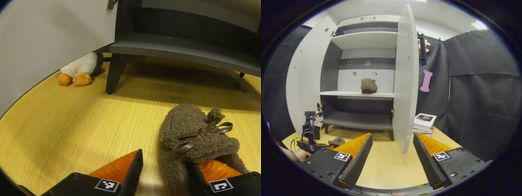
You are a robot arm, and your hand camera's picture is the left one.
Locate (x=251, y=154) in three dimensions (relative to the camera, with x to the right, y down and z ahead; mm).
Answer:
(190, 113, 122)

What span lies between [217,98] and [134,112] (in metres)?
0.20

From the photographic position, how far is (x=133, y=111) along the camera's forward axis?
9.37 inches

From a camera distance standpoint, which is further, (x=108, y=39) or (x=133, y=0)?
(x=133, y=0)

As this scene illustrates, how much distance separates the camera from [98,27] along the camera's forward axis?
14.8 centimetres

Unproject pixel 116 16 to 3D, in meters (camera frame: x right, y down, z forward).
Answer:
(-0.035, -0.157, 0.181)

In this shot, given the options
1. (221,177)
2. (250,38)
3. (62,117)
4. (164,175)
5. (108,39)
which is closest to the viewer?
(221,177)

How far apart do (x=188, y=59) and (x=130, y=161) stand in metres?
0.18

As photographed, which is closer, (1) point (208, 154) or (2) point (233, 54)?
(1) point (208, 154)

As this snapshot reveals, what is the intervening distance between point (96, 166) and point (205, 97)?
0.886 feet

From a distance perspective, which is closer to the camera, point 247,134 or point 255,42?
point 247,134

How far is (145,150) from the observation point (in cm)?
16.8

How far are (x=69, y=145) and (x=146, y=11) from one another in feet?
1.53

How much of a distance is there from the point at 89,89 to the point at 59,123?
4.86 inches

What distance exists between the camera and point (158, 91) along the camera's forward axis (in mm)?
285

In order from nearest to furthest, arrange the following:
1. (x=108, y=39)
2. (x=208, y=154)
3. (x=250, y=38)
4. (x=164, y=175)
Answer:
1. (x=208, y=154)
2. (x=164, y=175)
3. (x=108, y=39)
4. (x=250, y=38)

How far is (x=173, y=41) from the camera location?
0.26m

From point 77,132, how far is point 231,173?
21.8 centimetres

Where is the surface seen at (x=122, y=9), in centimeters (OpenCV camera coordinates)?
(-3.1, -19.5, 19.7)

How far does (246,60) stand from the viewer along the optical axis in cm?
18.5

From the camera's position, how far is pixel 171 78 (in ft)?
1.10

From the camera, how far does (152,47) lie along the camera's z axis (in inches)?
7.56

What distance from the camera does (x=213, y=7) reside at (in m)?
0.26
